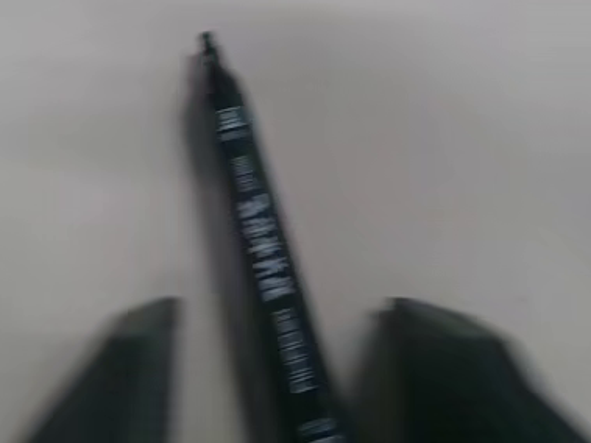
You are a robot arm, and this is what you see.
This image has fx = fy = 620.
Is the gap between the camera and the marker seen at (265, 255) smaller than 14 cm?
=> yes
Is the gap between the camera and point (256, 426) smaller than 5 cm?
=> no
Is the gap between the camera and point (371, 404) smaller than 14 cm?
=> yes
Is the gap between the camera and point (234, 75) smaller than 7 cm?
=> no
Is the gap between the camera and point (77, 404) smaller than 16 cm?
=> yes
